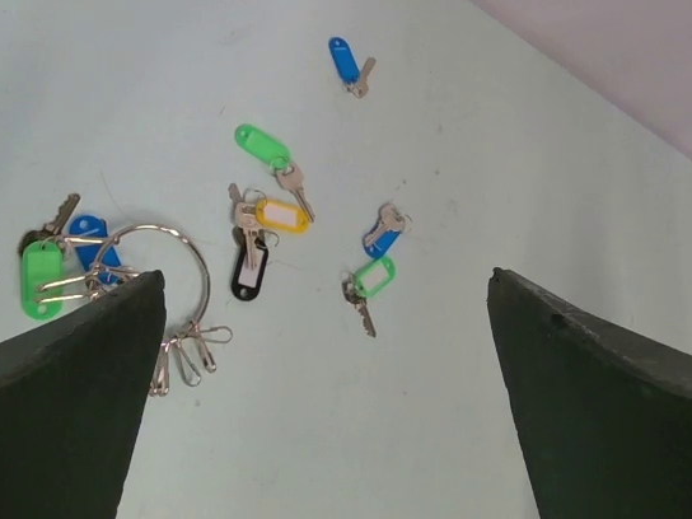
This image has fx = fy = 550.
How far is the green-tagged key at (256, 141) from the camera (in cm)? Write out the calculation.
Actual size ≈ 5.1 cm
Endpoints: (236, 127), (288, 164)
Size in pixels = √((288 - 236)² + (164 - 127)²) = 64 px
Depth = focal length · actual size / size in pixels = 550 · 5.1 / 64 = 43.8 cm
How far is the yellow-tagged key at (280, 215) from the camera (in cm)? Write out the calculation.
Actual size ≈ 4.8 cm
Endpoints: (254, 210), (309, 222)
Size in pixels = √((309 - 254)² + (222 - 210)²) = 56 px
Depth = focal length · actual size / size in pixels = 550 · 4.8 / 56 = 47.1 cm
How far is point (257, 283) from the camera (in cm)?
41.3
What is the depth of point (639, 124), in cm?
81.2
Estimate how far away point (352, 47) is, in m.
0.533
